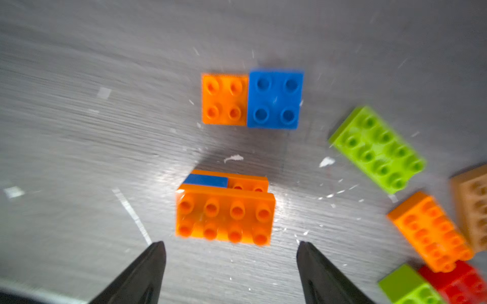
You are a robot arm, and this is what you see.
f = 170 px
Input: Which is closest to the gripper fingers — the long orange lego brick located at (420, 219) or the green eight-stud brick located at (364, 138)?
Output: The green eight-stud brick
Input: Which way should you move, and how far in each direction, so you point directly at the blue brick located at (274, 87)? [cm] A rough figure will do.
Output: 2 cm to the right, 8 cm up
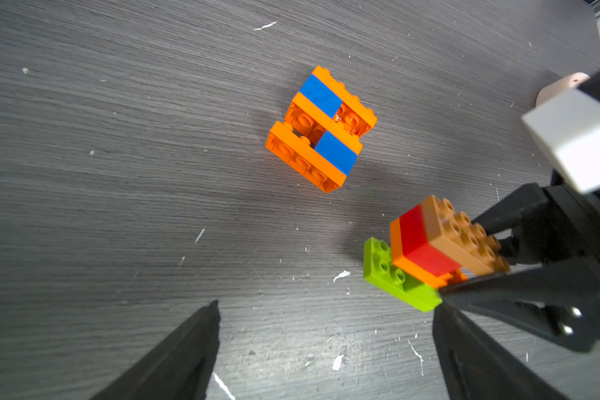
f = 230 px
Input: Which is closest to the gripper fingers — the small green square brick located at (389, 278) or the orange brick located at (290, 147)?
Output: The small green square brick
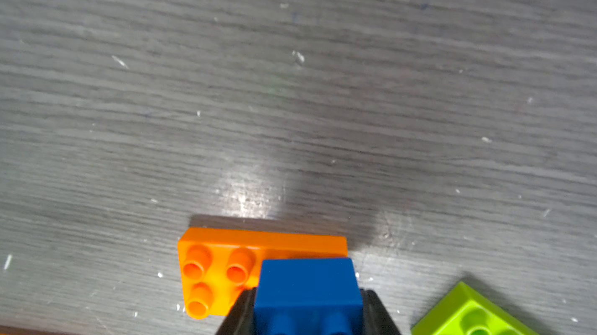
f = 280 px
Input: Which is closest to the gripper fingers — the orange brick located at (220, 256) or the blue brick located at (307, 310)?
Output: The blue brick
